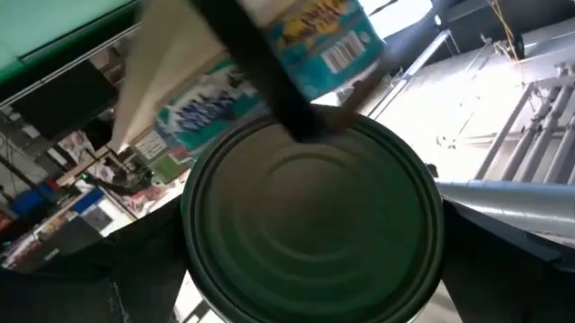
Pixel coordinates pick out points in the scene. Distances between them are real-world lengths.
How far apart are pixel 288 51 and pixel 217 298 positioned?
0.171 metres

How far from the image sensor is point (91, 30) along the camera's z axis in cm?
38.5

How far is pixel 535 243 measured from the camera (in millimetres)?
68

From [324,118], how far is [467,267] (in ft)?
0.201

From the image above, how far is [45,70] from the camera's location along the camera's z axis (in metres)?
0.388

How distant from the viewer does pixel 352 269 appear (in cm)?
8.9

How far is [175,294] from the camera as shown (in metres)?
0.087

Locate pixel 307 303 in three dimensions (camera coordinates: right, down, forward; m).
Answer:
(0.006, 0.041, 0.085)

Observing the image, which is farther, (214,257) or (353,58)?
(353,58)

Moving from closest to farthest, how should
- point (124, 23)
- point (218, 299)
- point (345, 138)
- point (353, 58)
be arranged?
point (218, 299) < point (345, 138) < point (353, 58) < point (124, 23)

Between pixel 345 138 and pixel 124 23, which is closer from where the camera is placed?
pixel 345 138

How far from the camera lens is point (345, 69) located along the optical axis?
210 millimetres

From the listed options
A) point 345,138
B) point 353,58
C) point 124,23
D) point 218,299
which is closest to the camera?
point 218,299

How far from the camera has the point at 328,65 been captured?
209mm

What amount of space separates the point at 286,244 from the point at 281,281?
0.011 metres

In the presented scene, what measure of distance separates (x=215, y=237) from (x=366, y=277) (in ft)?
0.155

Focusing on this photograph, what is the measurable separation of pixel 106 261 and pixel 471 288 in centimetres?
9.1

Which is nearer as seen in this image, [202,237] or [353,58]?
[202,237]

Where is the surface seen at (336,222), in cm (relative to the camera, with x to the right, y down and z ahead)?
(1.6, 2.0, 9.5)

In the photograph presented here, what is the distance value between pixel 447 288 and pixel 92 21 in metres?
0.455

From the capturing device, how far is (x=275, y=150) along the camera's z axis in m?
0.102

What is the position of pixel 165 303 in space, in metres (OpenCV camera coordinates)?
(-0.034, 0.039, 0.081)

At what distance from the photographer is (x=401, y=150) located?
0.327ft
